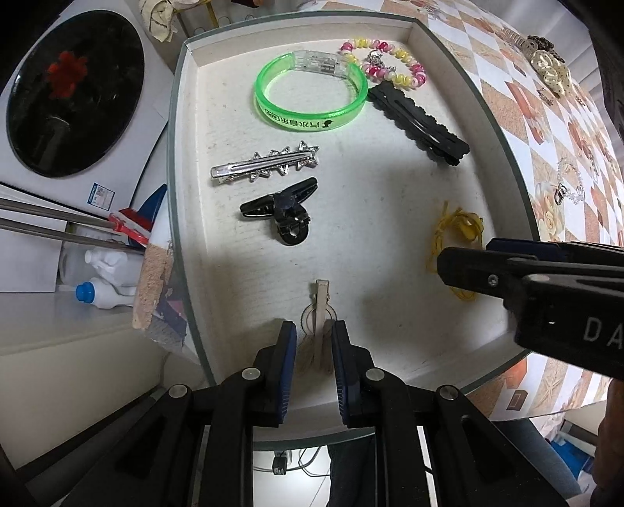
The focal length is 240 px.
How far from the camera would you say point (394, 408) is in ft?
0.196

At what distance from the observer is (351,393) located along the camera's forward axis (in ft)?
0.235

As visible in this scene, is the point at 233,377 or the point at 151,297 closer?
the point at 233,377

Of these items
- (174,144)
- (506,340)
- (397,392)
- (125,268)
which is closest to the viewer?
(397,392)

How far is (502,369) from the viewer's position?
0.333 feet

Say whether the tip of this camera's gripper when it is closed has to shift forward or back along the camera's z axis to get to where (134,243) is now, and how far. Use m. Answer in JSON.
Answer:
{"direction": "forward", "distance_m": 0.420}

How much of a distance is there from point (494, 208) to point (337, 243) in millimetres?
122

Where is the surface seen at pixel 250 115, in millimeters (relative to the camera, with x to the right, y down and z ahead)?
(-43, -102, 136)

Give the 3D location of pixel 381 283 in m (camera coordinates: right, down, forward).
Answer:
(0.038, 0.010, 0.132)

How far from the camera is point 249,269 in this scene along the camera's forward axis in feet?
0.430

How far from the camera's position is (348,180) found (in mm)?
134

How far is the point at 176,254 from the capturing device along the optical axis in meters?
0.102

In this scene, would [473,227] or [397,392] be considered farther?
[473,227]

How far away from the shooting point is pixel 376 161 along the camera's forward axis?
5.31 inches

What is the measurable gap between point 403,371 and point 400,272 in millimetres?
61

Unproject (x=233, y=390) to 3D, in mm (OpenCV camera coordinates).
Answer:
(-26, 40, 67)

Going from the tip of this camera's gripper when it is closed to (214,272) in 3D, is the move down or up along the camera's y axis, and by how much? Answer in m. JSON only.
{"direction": "up", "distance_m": 0.031}

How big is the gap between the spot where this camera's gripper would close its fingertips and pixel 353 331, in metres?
0.022

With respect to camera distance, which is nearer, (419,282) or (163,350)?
(419,282)

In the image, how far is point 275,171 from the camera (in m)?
0.134

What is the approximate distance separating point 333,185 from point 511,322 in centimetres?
16.5

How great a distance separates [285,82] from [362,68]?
61 millimetres

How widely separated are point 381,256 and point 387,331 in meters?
0.043

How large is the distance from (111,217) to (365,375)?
2.483ft

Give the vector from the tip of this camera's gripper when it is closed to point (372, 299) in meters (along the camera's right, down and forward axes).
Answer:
(0.033, -0.017, 0.001)

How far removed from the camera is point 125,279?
0.544 meters

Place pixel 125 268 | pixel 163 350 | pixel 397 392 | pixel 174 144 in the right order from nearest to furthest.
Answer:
pixel 397 392
pixel 174 144
pixel 125 268
pixel 163 350
